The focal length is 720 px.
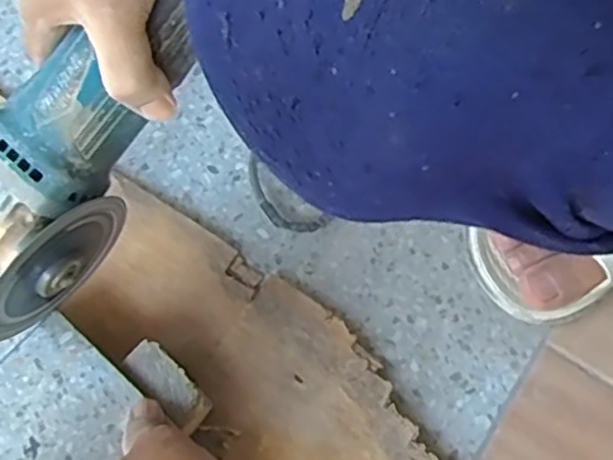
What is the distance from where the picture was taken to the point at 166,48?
0.375 meters

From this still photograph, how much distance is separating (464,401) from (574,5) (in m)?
0.389

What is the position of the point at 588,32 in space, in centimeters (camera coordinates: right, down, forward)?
(5.0, -3.5, 13.1)

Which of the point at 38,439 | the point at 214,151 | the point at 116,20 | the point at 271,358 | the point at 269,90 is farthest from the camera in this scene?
the point at 214,151

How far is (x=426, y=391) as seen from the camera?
0.482 m

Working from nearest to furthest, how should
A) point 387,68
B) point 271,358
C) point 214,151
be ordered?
point 387,68 < point 271,358 < point 214,151

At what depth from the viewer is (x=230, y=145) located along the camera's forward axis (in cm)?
54.0

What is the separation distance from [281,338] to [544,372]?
0.584 ft

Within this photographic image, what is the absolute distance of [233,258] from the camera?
1.661 ft

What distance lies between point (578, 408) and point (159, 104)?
333mm

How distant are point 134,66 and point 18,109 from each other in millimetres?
78

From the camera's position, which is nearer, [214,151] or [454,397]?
[454,397]

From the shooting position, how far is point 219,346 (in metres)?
0.486

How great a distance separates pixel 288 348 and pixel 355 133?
34.3 cm

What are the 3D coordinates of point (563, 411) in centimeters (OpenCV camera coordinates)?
(16.9, 12.0, 48.1)

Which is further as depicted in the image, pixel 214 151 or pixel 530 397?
pixel 214 151

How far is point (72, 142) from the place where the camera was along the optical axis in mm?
377

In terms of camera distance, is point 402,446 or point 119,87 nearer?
point 119,87

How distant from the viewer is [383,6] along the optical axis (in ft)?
0.426

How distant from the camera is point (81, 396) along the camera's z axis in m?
0.432

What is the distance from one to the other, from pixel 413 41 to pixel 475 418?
39.0 cm

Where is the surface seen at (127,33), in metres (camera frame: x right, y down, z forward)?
(-0.085, -0.094, 0.344)

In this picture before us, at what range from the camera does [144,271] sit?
19.64 inches
